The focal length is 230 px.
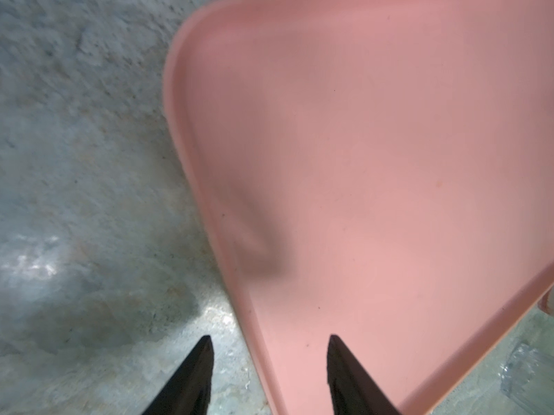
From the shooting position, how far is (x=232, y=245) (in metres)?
0.099

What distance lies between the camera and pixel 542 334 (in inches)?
12.36

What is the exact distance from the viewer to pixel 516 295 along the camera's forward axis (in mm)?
241

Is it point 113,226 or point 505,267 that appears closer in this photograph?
point 113,226

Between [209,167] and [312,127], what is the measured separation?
0.164ft

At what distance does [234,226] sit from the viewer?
9.8 cm

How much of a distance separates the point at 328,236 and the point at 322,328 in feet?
0.162

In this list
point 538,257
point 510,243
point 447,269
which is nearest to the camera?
point 447,269

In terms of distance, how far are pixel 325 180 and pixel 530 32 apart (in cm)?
19.0

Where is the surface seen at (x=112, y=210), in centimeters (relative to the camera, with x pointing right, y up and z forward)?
(-6.1, -0.1, 8.4)

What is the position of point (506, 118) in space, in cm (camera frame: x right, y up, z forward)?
(16.4, 6.0, 17.3)

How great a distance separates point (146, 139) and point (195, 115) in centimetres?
2.0

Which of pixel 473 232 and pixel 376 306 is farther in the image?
pixel 473 232

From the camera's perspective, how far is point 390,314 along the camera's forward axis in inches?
5.92

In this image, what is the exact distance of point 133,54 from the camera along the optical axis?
0.264 feet

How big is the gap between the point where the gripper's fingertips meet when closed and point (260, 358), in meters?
0.029

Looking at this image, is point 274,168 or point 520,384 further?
point 520,384

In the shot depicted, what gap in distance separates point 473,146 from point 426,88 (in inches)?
2.40

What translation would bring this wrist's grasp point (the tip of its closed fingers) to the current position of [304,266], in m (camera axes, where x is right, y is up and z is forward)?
(0.016, 0.024, 0.022)

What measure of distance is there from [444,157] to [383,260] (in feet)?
0.240

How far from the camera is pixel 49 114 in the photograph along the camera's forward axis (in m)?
0.073

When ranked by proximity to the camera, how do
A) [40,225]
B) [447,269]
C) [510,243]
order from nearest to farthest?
[40,225], [447,269], [510,243]

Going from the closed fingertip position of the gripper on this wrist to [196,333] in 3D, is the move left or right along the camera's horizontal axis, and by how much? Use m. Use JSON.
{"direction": "left", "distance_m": 0.034}

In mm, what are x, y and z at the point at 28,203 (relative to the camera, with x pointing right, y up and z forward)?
(-82, 1, 74)

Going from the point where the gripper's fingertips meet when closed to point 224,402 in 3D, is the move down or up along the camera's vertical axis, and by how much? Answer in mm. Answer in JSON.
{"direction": "down", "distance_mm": 42}

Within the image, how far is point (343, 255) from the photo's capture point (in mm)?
126

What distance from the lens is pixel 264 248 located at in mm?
106
